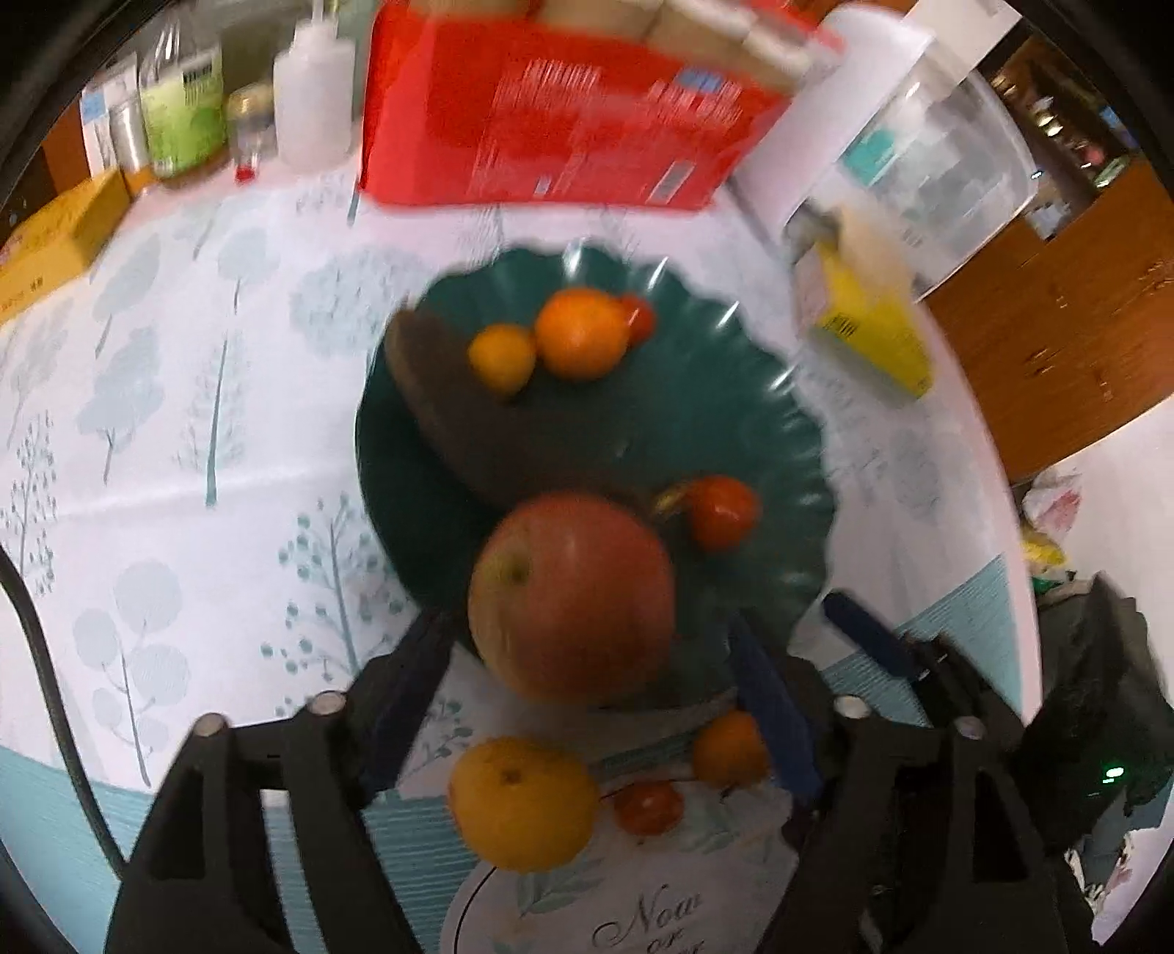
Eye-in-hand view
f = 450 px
**If the frame stays fixed, which way must the picture move to put the yellow box at column 870, row 323 in the centre, left or right?
a. right
b. left**
b.

**If I flick the yellow box at column 870, row 323 sideways toward whichever left-or-right border of the image is closest, does it go left or right?
a. right
b. left**
a.

